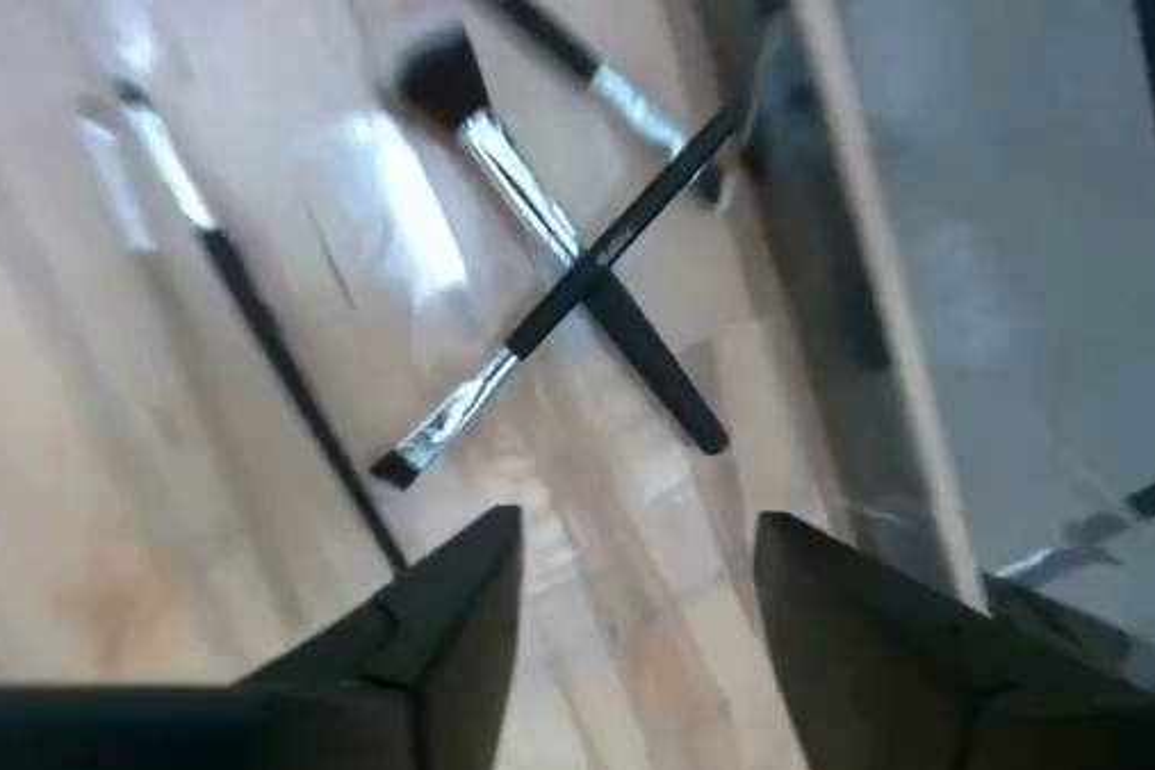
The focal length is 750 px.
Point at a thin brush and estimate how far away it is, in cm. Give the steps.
Position in the image: (406, 459)
Edges: (388, 479), (743, 113)
Apparent size = √((743 - 388)² + (479 - 113)²) = 510 px
Physical size ≈ 15.0 cm
Distance from the camera = focal length × physical size / apparent size = 750 × 15.0 / 510 = 22.1 cm
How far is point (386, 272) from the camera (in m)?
0.20
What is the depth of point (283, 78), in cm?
19.1
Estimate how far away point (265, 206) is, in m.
0.19
